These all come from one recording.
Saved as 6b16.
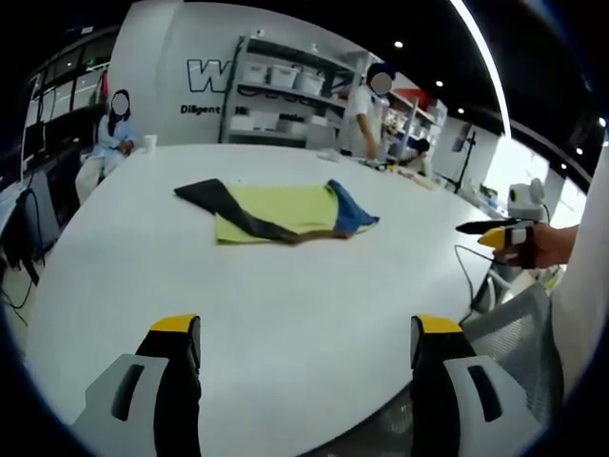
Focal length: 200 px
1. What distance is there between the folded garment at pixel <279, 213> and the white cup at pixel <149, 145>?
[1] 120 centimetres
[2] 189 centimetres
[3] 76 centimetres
[3]
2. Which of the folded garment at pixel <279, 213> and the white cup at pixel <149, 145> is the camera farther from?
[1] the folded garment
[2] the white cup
[2]
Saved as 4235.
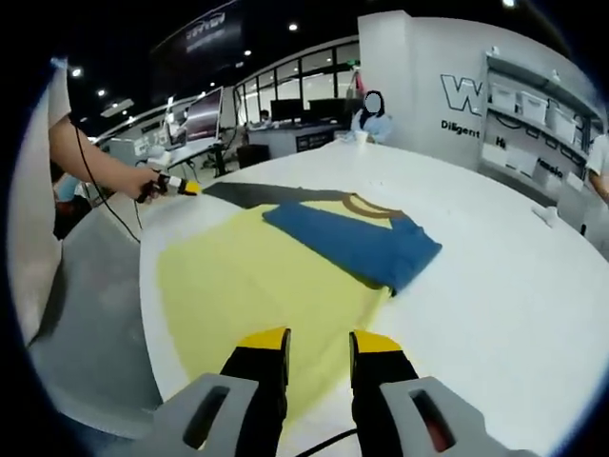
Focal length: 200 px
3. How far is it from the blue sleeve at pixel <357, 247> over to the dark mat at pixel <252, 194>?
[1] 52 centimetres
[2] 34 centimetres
[2]
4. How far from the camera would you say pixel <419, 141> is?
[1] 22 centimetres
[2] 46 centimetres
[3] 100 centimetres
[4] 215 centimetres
[4]
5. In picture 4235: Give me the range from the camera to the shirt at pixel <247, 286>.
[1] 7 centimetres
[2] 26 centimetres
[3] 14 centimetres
[2]
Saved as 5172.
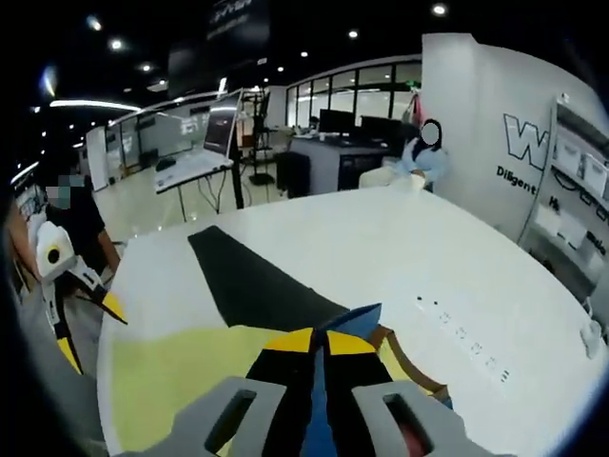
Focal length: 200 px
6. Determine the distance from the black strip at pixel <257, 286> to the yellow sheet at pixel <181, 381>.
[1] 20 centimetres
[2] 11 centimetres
[1]
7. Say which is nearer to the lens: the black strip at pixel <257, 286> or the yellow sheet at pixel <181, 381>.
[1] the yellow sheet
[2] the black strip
[1]
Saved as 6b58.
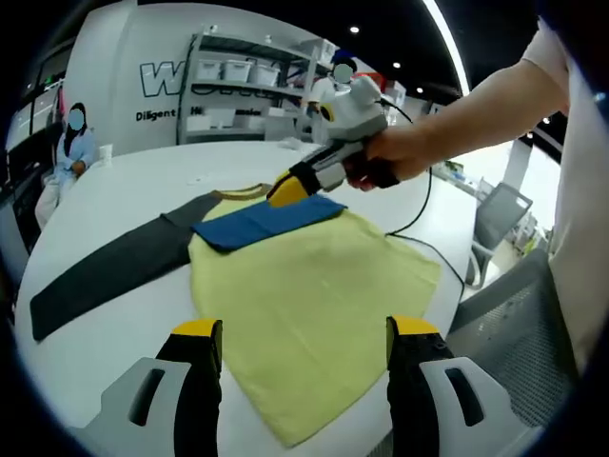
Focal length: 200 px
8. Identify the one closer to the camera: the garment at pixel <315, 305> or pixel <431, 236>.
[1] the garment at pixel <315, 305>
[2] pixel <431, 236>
[1]
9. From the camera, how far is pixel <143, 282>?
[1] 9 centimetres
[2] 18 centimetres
[2]
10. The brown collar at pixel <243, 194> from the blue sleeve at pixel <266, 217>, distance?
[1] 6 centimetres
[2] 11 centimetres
[2]
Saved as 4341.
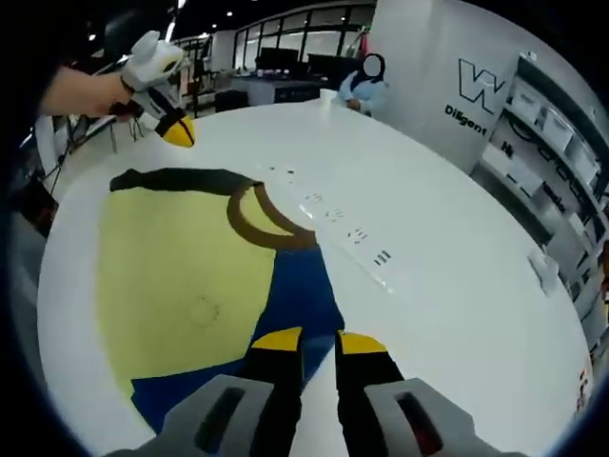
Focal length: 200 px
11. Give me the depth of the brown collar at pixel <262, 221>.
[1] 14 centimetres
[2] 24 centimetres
[2]
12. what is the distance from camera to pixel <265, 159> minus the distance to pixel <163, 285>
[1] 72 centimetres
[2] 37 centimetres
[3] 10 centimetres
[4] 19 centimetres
[4]
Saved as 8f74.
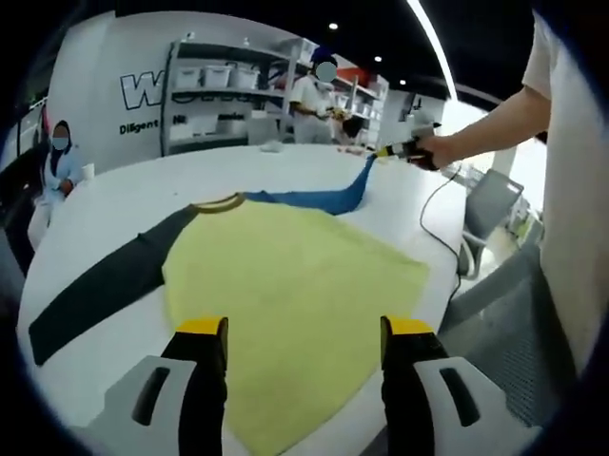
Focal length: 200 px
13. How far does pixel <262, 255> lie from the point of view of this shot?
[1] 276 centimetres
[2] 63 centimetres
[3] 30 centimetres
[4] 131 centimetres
[3]
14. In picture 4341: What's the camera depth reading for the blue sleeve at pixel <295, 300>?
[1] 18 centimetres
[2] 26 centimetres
[1]
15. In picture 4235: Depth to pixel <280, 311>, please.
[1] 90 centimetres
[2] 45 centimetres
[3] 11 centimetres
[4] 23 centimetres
[4]
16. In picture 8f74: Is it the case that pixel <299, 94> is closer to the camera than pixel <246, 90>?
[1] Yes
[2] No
[1]
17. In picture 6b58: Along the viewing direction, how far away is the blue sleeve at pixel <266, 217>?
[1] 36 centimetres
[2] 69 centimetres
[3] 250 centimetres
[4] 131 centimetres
[1]
